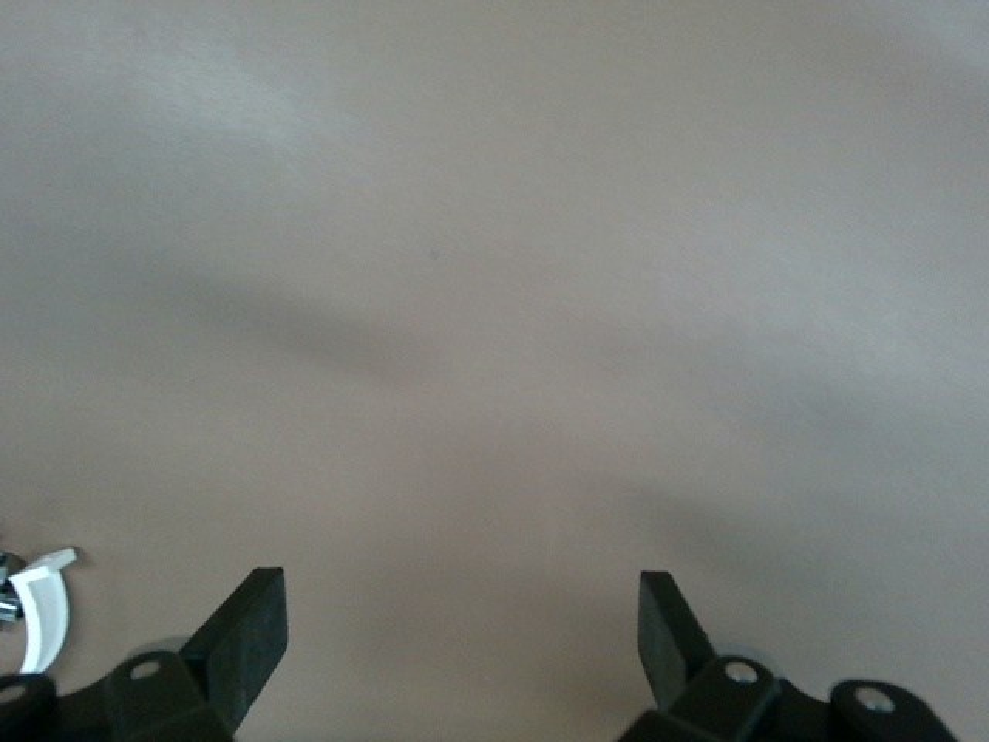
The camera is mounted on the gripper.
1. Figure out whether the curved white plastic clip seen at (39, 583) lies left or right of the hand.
Left.
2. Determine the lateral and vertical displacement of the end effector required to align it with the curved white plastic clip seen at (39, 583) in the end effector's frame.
Left: 0.282 m; down: 0.087 m.
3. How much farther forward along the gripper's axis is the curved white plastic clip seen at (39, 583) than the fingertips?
0.205 m.
